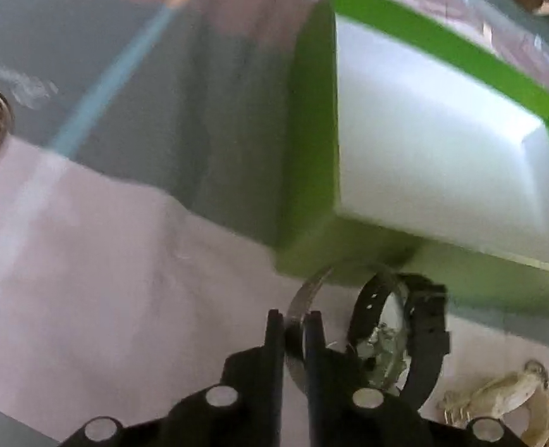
Would you say the surface at (269, 249) lies more than 9.4 centimeters from where the camera is? True or false?

true

Estimate the distance from the camera to the surface at (111, 266). Give it in centimeters. Use a full sentence.

Measured from the camera, the surface at (111, 266) is 17.1 centimeters away.

Find the distance between the surface at (494, 253) and the camera. Give it in centimeters. Use a full sentence.

Seen from the camera, the surface at (494, 253) lies at a depth of 16.1 centimeters.

Give me the direct distance from the surface at (470, 92) to the surface at (116, 288). Give it in centimeters. Use a full sentence.

Measured in 3D, the distance from the surface at (470, 92) to the surface at (116, 288) is 32.5 centimeters.

Which one is more in the foreground, the surface at (470, 92) or the surface at (116, 288)? Use a full sentence.

Depth-wise, of the surface at (470, 92) and the surface at (116, 288), the nearer is the surface at (116, 288).

What's the as-the-crow-flies distance from the surface at (435, 138) to the surface at (494, 253), in centimeters? Use a full sentence.

The surface at (435, 138) and the surface at (494, 253) are 16.0 centimeters apart.

Measure the straight-line distance from the surface at (522, 307) to the surface at (111, 266). Give it in centimeters. Use a full sentence.

The real-world distance between the surface at (522, 307) and the surface at (111, 266) is approximately 26.3 centimeters.

distance from camera to the surface at (435, 138), in centimeters? Use a full sentence.

The camera sees the surface at (435, 138) at a depth of 29.4 centimeters.

